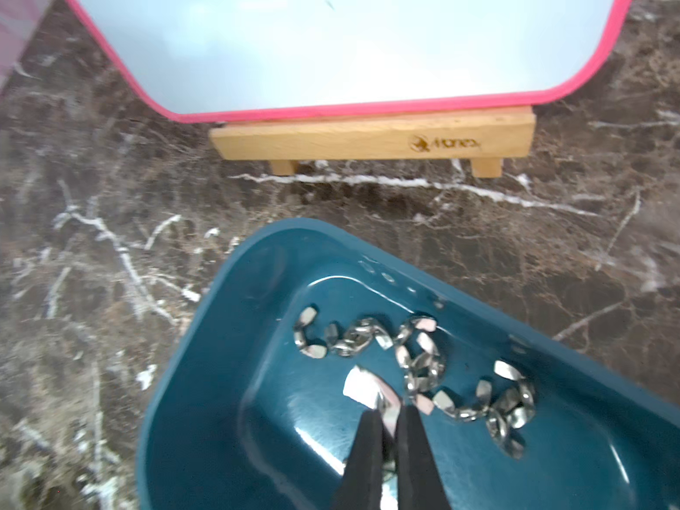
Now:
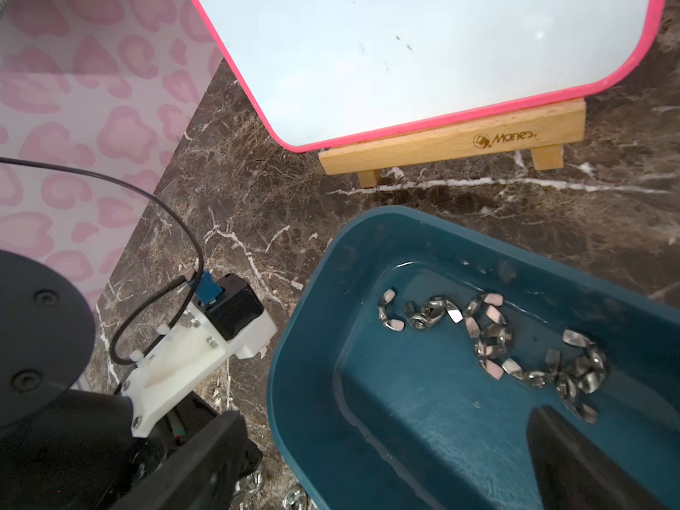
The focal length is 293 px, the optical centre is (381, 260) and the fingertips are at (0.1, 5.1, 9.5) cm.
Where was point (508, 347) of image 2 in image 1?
[440, 379]
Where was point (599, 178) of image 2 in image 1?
[535, 193]
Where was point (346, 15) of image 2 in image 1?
out of view
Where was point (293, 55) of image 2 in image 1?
out of view
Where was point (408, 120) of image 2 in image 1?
[330, 102]
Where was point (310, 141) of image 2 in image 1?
[200, 110]
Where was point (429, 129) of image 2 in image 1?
[355, 118]
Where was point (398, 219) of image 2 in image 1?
[316, 235]
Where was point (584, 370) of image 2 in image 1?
[514, 403]
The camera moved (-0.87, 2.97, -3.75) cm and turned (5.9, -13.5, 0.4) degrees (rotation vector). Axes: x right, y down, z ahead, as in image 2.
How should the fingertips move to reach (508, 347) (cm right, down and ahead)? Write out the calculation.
In image 1: (440, 379)
Lens distortion: small
Corrected for the turn = (440, 379) rotated by (-5.9, 13.5, -0.4) degrees = (523, 427)
Disparity in y = 427 - 347 = 80 px
Pixels from centre = 427 - 260 = 167 px
Depth = (focal length * move down - pixels from centre * move ahead) / disparity = (293 * 2.97 - 167 * (-3.75)) / 80 = (870.21 - (-626.25)) / 80 = 1496.46 / 80 = 18.7 cm
Right of the camera ~ 8.2 cm
Down from the camera ~ 5.2 cm
From the fingertips = (right, down, depth) - fingertips = (8.2, 5.2, 18.7) - (0.1, 5.1, 9.5) = (8.1, 0.1, 9.2) cm
Between the fingers? no
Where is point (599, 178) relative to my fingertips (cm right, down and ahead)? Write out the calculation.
In image 1: (535, 193)
Lens distortion: small
Corrected for the turn = (535, 193) rotated by (-5.9, 13.5, -0.4) degrees = (633, 214)
Disparity in y = 214 - 178 = 36 px
Pixels from centre = 214 - 260 = -46 px
Depth = (focal length * move down - pixels from centre * move ahead) / disparity = (293 * 2.97 - (-46) * (-3.75)) / 36 = (870.21 - 172.5) / 36 = 697.71 / 36 = 19.4 cm
Right of the camera ~ 14.5 cm
Down from the camera ~ -5.1 cm
From the fingertips = (right, down, depth) - fingertips = (14.5, -5.1, 19.4) - (0.1, 5.1, 9.5) = (14.4, -10.2, 9.9) cm
Between the fingers? no
